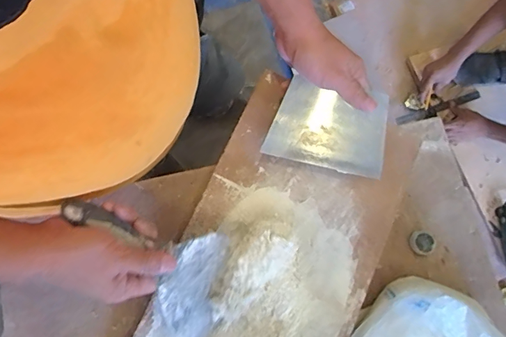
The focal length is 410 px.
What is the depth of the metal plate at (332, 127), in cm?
48.8
